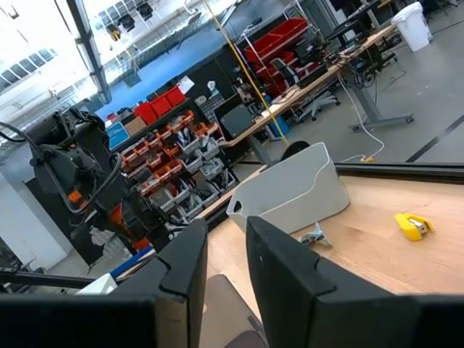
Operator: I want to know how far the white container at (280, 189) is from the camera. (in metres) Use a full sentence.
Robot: In this image, the depth of the white container at (280, 189) is roughly 0.625 metres.
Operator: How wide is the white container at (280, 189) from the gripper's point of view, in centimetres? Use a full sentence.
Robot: The span of the white container at (280, 189) from edge to edge is 18.0 centimetres.
